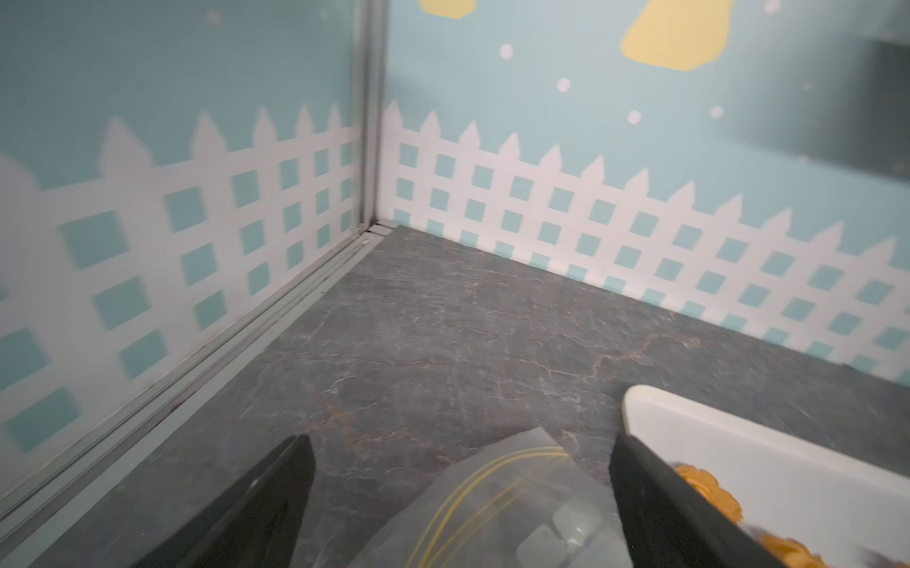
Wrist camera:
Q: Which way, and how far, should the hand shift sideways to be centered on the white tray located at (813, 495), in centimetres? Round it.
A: Right 28 centimetres.
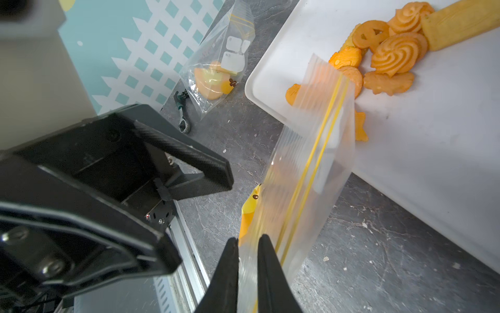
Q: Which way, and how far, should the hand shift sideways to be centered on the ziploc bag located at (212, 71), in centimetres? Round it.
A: Left 6 centimetres.
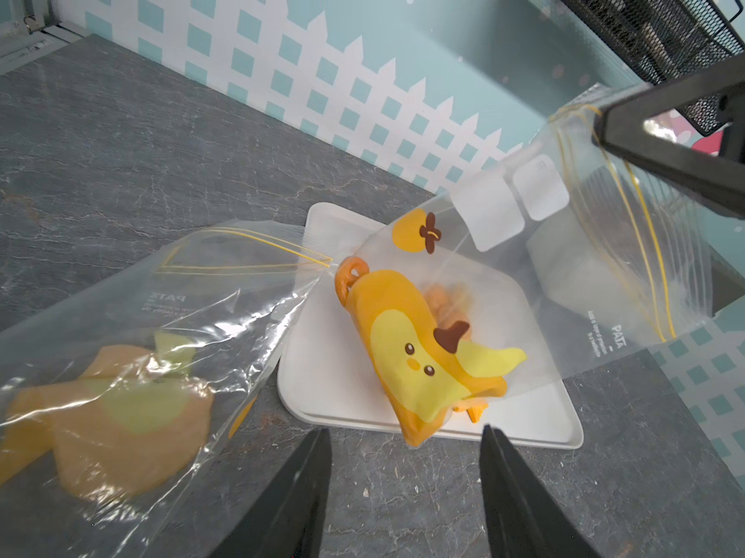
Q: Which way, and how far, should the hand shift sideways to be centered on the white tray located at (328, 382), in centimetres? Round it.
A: Left 7 centimetres.
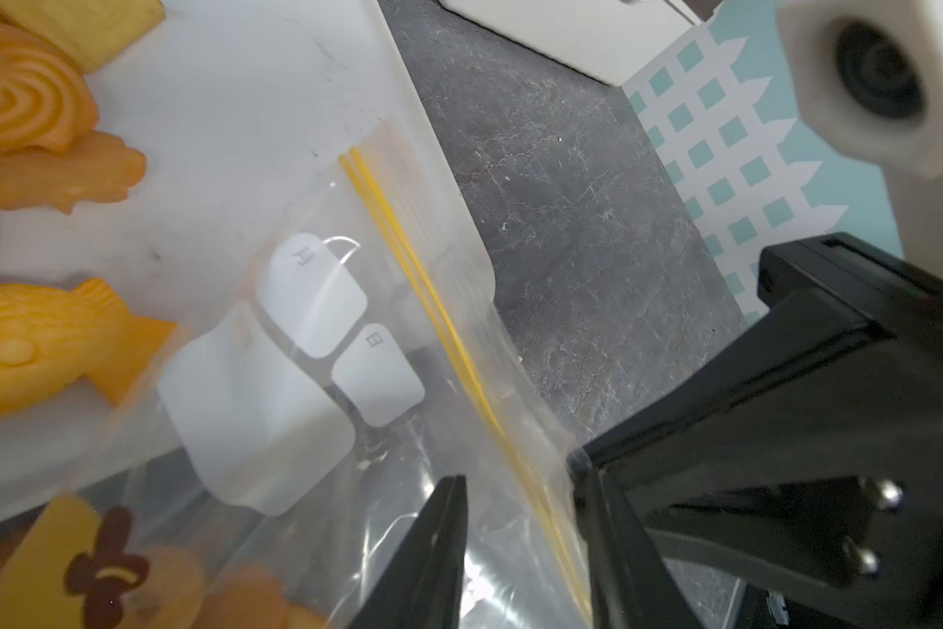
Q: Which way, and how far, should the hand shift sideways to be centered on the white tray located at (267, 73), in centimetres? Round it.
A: Left 14 centimetres.
